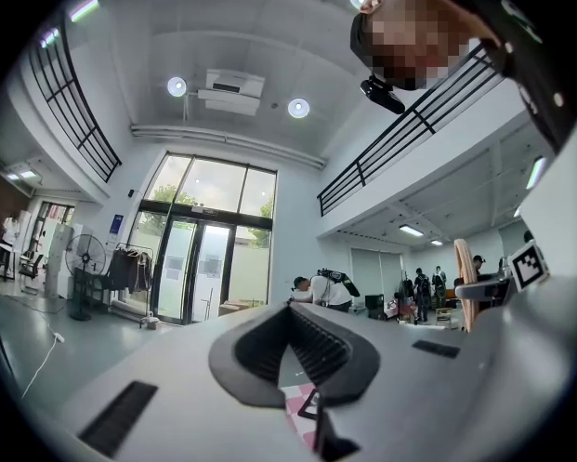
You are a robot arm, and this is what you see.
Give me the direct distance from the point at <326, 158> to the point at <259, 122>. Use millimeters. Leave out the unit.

2420

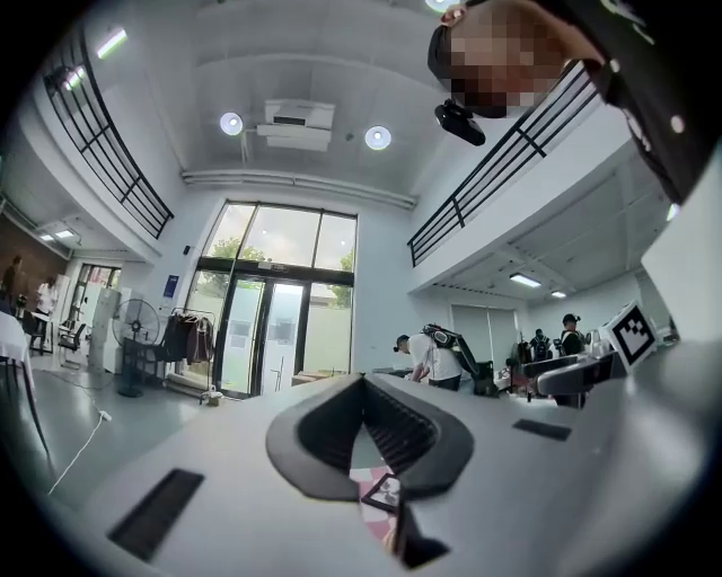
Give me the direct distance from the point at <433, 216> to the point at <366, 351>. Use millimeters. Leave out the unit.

2952

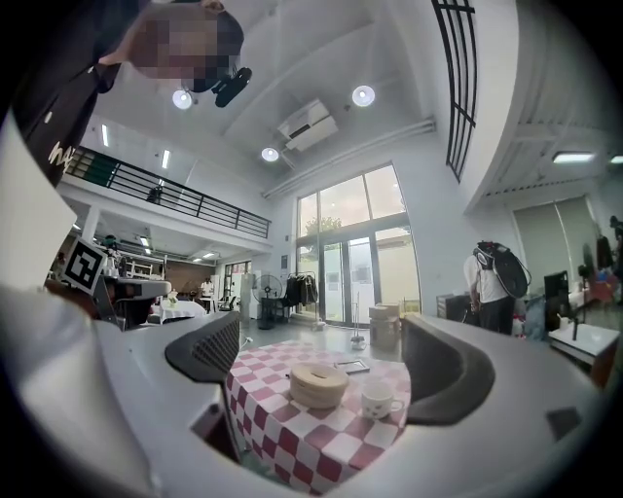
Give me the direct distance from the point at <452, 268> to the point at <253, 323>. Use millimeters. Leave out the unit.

5231

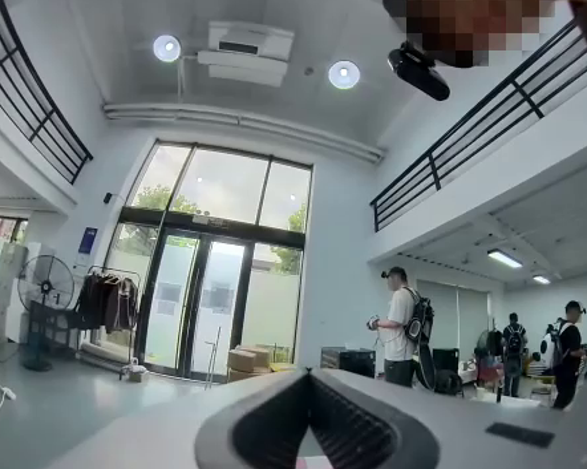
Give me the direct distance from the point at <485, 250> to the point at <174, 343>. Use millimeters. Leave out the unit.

5643

